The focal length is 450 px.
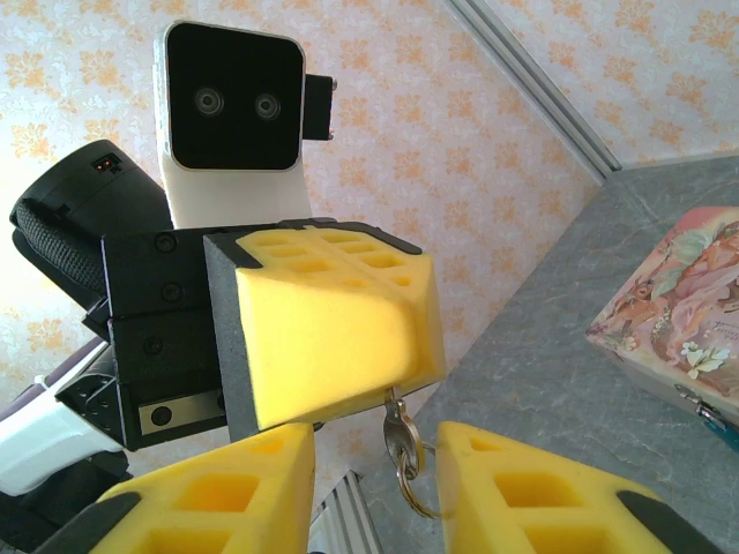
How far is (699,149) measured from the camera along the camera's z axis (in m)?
0.665

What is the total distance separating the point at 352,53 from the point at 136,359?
704 millimetres

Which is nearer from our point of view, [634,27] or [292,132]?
[292,132]

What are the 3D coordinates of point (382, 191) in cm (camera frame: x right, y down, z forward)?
(1.4, -13.8, 75.9)

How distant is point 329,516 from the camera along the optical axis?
2.464 feet

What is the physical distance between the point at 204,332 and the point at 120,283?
0.093 feet

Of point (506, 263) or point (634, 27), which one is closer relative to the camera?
point (634, 27)

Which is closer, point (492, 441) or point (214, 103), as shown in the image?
point (492, 441)

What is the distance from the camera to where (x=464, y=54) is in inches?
30.11

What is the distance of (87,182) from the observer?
0.192 metres

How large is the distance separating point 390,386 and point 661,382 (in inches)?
15.56

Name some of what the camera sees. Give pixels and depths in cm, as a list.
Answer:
- key (400, 436): 9.3 cm
- padlock (718, 418): 33.6 cm

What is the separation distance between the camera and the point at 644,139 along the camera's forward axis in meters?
0.728

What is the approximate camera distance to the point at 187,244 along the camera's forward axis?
13.7 centimetres

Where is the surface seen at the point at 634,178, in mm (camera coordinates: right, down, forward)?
(426, -155, 733)

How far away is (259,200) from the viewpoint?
15.3 centimetres

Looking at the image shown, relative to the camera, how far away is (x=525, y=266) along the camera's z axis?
836 millimetres

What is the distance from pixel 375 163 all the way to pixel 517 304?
333mm
